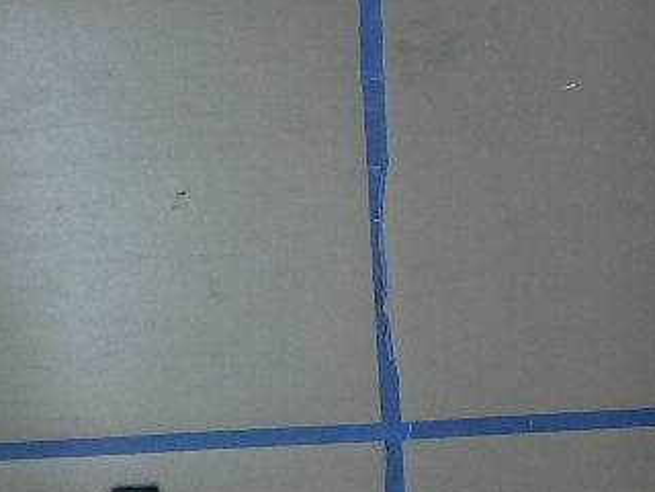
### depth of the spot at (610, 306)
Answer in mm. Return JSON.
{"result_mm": 461}

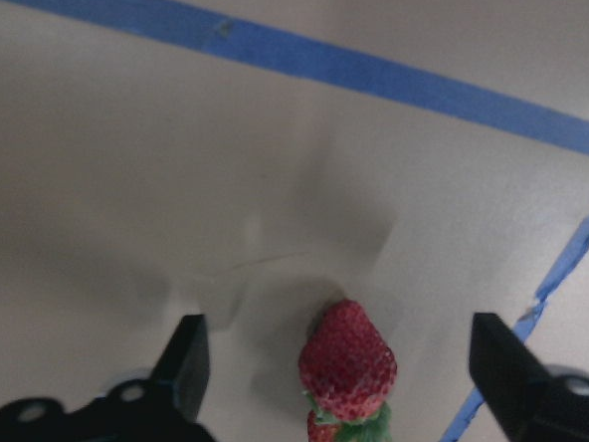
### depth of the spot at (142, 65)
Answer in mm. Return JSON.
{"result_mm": 112}

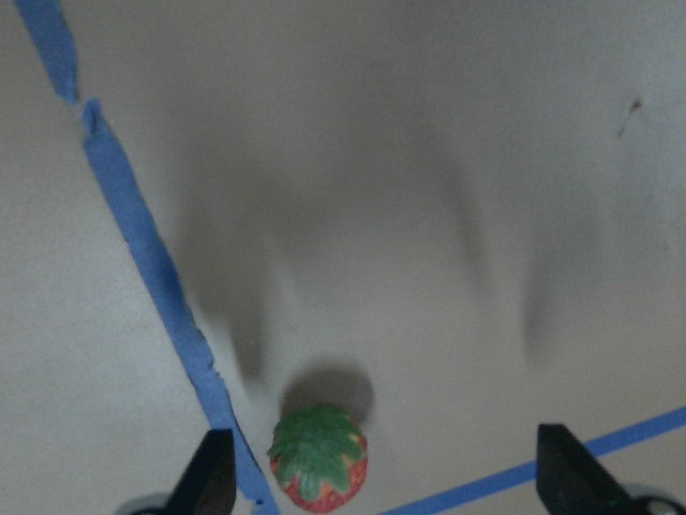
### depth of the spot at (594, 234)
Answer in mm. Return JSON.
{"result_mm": 167}

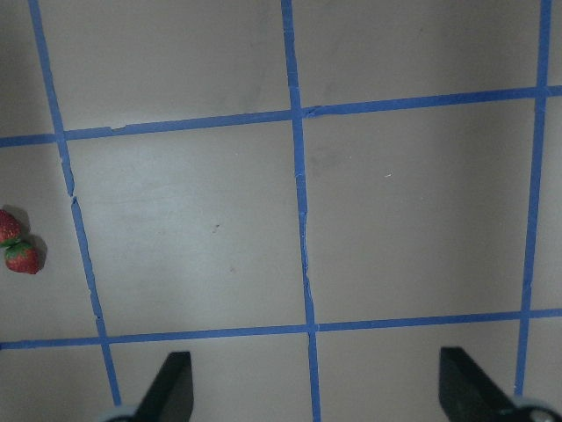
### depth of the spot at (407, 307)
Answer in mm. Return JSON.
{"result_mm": 457}

